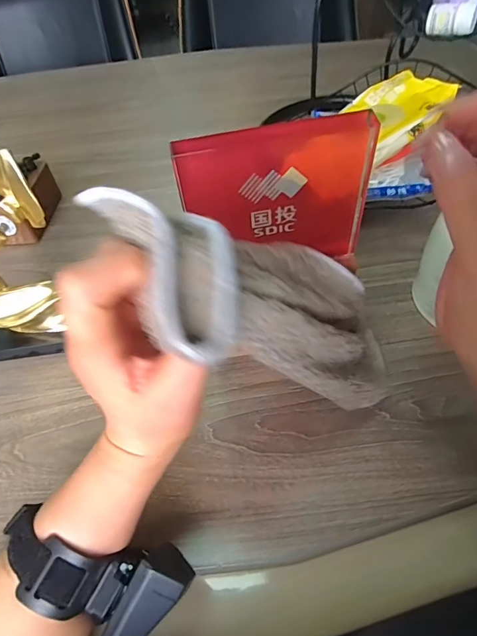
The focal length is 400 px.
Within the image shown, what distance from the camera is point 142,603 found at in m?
0.22

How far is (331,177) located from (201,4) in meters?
1.32

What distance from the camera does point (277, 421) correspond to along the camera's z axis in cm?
32.9

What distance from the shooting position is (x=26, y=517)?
0.760 feet

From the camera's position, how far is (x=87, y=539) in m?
0.21

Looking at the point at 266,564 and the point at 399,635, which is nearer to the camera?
the point at 266,564

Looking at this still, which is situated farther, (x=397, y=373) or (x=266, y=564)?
(x=397, y=373)

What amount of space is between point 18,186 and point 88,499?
228 millimetres

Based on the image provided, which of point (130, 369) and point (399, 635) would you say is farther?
point (399, 635)

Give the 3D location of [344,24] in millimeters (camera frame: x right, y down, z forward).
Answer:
(319, -871, 1302)

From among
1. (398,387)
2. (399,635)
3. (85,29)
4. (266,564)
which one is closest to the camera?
(266,564)

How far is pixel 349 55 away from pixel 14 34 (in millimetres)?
1078

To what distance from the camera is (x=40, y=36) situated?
1296 mm

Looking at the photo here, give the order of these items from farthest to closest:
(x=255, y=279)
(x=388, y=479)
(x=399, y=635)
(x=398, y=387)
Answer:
(x=399, y=635)
(x=398, y=387)
(x=388, y=479)
(x=255, y=279)

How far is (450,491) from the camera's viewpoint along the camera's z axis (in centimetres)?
28.2

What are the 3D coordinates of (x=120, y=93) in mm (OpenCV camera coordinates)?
(-248, -467, 900)

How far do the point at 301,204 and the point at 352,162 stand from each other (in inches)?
1.57

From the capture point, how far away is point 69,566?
0.21 meters

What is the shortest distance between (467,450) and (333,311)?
0.15m

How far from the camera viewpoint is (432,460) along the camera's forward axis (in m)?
0.30

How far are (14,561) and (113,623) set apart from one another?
0.219 ft

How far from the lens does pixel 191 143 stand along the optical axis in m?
0.25

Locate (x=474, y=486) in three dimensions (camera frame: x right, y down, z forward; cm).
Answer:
(17.0, 12.2, 28.0)
